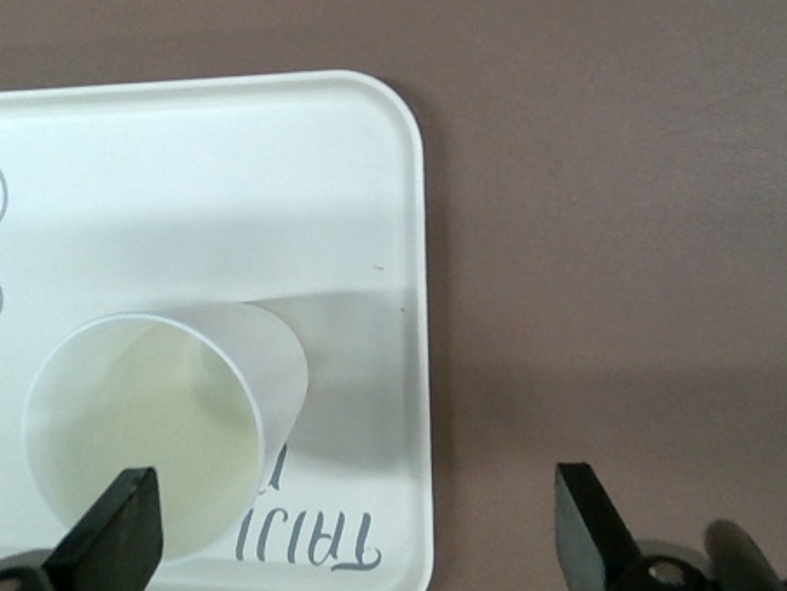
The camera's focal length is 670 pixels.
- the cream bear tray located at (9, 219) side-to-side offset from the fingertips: left: 159 mm
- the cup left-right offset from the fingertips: left: 76 mm
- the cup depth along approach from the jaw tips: 117 mm
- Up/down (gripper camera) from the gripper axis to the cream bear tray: up
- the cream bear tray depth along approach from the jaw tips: 135 mm
